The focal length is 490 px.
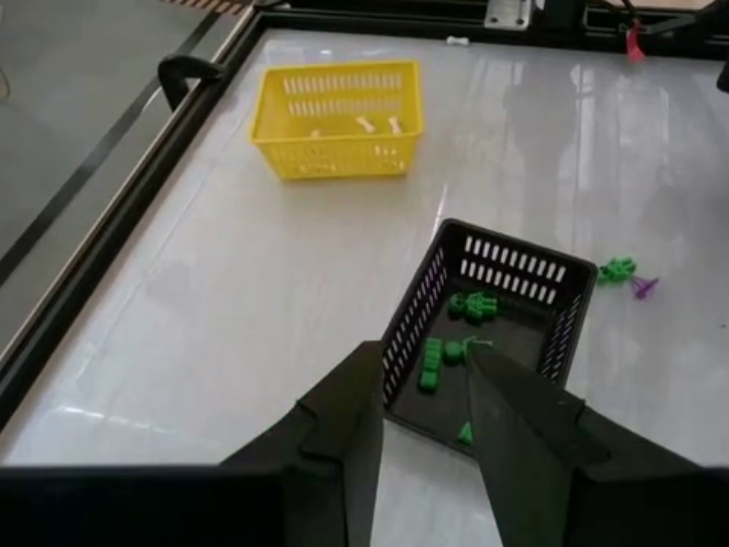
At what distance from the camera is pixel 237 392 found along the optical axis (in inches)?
14.04

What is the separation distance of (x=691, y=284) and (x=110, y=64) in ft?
7.948

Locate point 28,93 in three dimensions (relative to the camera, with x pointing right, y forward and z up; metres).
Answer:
(-1.410, 2.095, 0.755)

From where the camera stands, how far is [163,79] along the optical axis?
1.854 ft

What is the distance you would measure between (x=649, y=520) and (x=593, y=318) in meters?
0.350

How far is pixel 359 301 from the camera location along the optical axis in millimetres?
392

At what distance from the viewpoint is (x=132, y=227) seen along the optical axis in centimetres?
45.9

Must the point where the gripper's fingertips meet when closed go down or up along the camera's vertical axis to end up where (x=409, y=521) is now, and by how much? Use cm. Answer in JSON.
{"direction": "down", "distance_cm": 13.2}

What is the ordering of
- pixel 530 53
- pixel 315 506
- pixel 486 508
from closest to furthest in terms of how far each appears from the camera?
pixel 315 506, pixel 486 508, pixel 530 53

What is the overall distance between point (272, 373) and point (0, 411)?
193mm

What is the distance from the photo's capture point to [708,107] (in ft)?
1.580

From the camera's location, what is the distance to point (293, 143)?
16.72 inches

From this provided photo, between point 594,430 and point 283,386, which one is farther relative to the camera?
point 283,386

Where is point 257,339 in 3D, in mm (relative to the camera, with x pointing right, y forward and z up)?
(-82, 381, -51)

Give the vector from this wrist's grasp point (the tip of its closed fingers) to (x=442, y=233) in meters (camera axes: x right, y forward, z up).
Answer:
(0.042, 0.242, 0.049)

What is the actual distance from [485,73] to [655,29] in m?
0.192

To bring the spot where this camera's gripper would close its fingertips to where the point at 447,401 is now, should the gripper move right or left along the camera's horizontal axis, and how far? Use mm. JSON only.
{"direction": "right", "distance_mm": 43}

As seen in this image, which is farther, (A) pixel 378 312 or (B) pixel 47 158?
(B) pixel 47 158

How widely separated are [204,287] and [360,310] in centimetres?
13.4

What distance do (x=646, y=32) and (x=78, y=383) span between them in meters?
0.651

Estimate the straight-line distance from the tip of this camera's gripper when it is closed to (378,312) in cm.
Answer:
27.6

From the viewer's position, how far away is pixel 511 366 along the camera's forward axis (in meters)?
0.090

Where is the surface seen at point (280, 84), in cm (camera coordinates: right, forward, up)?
(-8.4, 49.3, 18.8)

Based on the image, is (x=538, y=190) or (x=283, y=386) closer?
(x=283, y=386)

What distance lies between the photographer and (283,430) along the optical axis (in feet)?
0.219

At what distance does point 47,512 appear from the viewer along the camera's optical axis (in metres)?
0.036

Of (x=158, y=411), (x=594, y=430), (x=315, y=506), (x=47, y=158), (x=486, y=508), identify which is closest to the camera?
(x=315, y=506)
